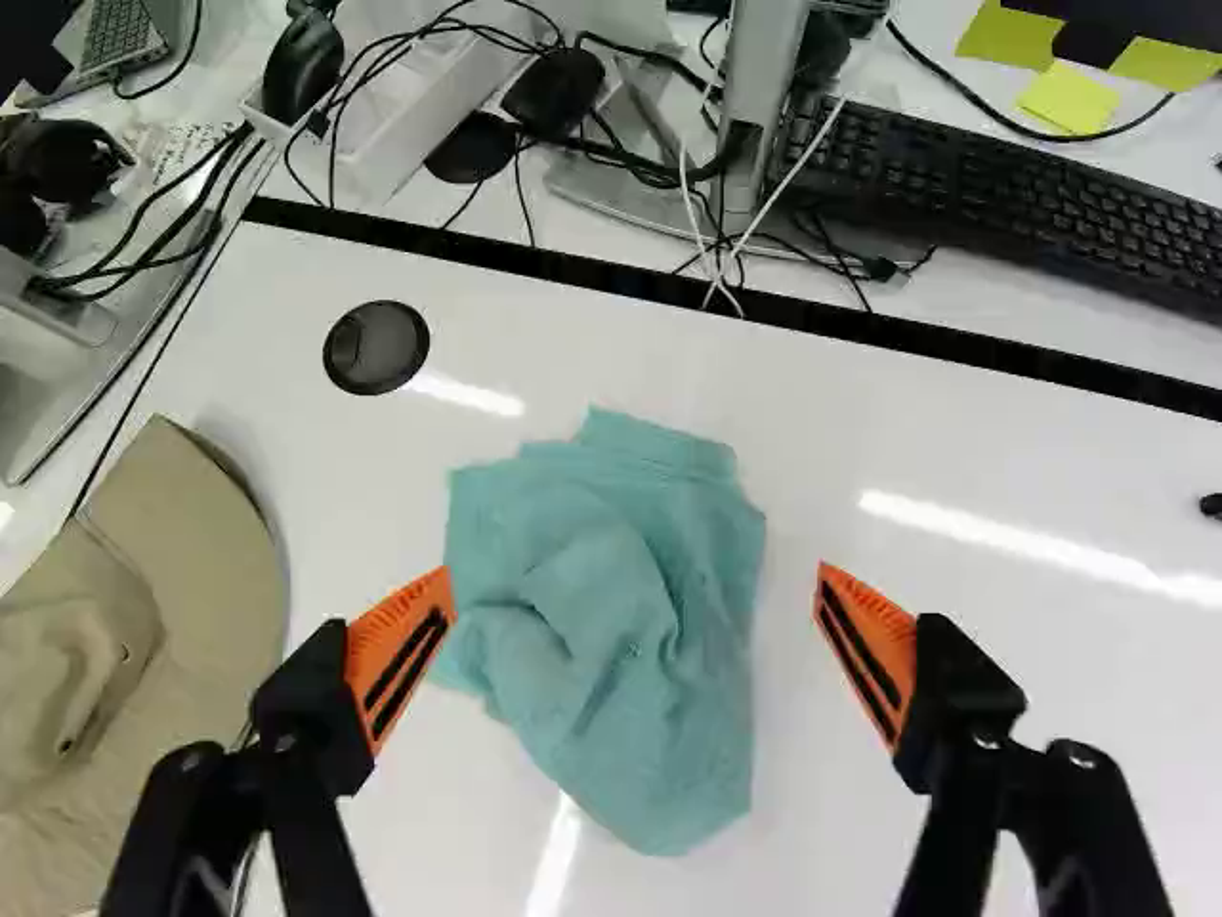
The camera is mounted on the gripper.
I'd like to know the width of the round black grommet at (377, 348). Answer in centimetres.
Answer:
Around 8.9 centimetres, I'd say.
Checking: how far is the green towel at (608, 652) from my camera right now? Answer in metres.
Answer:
Somewhere near 0.261 metres.
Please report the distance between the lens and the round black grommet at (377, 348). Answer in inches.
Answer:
The depth is 14.8 inches.
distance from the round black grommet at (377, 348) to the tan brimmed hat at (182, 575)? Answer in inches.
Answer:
They're about 8.3 inches apart.
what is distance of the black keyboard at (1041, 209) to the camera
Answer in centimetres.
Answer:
The black keyboard at (1041, 209) sits about 35.9 centimetres away.
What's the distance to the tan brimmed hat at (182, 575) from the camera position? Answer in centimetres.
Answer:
30.4 centimetres.
